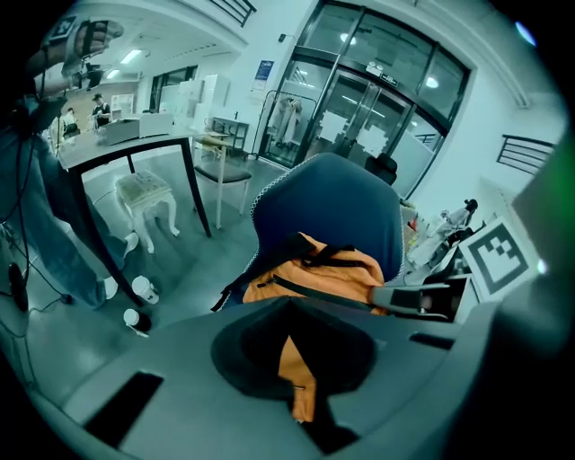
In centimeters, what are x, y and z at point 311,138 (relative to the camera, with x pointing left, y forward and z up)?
(-51.5, 251.7, 192.5)

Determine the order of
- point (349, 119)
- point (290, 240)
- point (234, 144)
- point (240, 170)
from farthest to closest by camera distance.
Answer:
point (234, 144)
point (349, 119)
point (240, 170)
point (290, 240)

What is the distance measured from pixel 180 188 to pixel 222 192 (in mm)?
507

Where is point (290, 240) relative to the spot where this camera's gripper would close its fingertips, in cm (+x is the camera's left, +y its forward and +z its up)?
(0.1, 13.9, 3.5)

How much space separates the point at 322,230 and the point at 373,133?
3.007 metres

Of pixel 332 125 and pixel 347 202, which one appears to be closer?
pixel 347 202

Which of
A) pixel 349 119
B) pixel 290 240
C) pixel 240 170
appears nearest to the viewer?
pixel 290 240

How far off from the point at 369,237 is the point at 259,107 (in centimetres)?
320.1

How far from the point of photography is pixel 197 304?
626 mm

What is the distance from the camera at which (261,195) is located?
30.2cm

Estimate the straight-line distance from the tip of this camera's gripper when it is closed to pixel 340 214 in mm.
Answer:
290

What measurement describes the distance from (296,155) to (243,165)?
3.781 ft

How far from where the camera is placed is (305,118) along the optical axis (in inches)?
87.62

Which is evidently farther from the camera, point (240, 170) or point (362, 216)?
point (240, 170)

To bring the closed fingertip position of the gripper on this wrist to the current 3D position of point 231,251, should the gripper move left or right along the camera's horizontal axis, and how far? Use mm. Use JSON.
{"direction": "left", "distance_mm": 425}

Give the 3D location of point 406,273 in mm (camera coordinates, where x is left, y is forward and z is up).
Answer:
(-1800, 1604, -652)

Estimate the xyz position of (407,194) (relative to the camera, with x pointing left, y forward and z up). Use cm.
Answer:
(-270.2, 240.5, 80.4)

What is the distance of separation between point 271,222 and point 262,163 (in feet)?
9.856

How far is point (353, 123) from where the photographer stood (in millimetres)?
2092

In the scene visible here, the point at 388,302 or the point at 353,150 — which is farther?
the point at 353,150

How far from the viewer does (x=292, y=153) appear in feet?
9.093

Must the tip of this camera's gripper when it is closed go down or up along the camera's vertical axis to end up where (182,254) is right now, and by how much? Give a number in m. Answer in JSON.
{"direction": "down", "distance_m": 0.114}

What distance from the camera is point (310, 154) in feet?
8.859

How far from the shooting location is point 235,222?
47.85 inches

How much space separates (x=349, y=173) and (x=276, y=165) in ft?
9.910

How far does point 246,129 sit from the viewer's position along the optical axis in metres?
2.465

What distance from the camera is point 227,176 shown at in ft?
3.032
